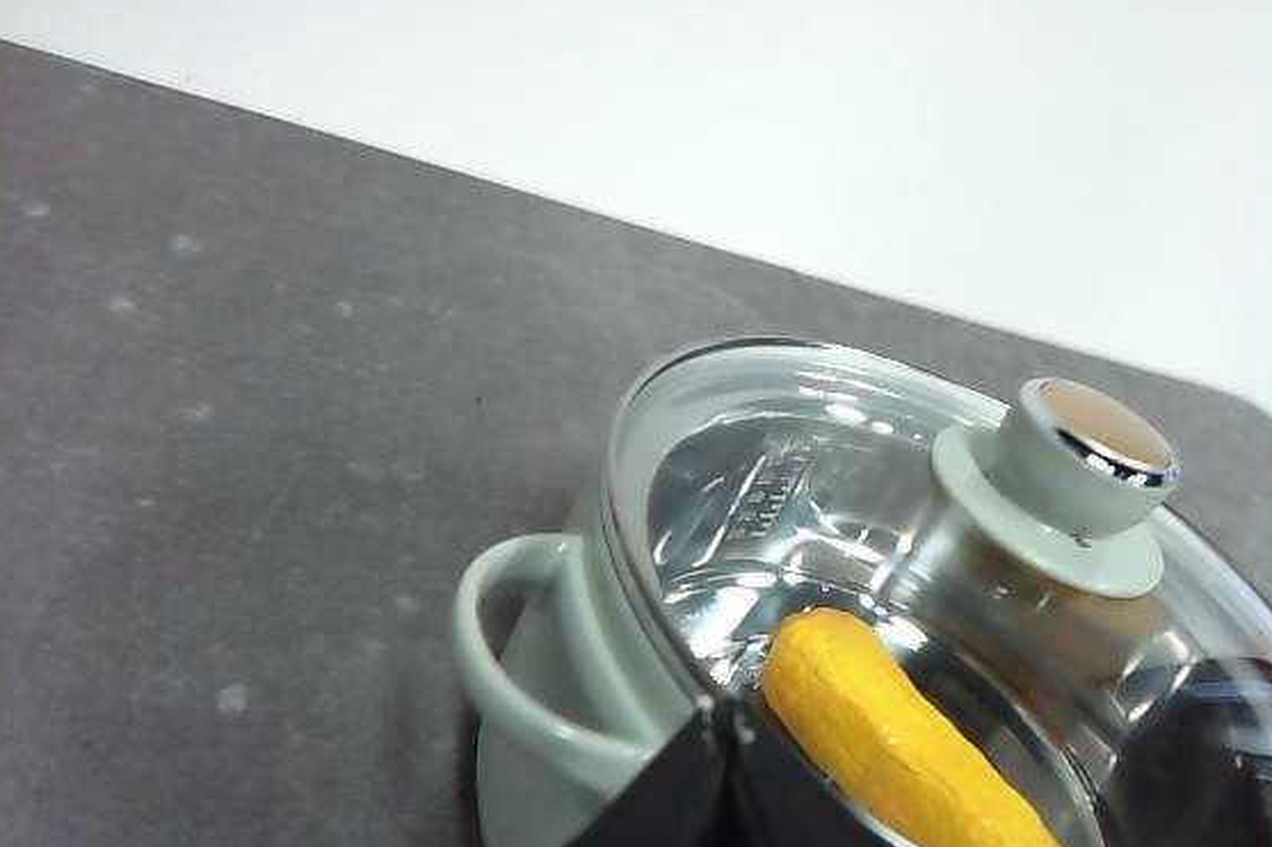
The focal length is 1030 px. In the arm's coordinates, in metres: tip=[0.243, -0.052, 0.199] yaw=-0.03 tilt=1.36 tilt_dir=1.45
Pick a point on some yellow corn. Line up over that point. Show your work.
Yellow corn: pixel (919, 765)
Spot straight below the gripper: below the picture
Gap right in the picture ≈ 0.104 m
Gap up in the picture ≈ 0.122 m
Picture right, in the arm's axes = (cos(yaw), sin(yaw)) = (cos(-0.03), sin(-0.03)) = (1.000, -0.030)
Picture up, in the arm's axes = (-sin(yaw), cos(yaw)) = (0.030, 1.000)
Move = gap right × picture right + gap up × picture up = 0.104 × (1.000, -0.030) + 0.122 × (0.030, 1.000) = (0.108, 0.119) m
Goal = tip + move = (0.243, -0.052) + (0.108, 0.119) = (0.351, 0.067) m
Length of the move = √(0.108² + 0.119²) = 0.161 m
Lined up before the move (within 0.02 m)? 0.161 ≥ 0.02, so no
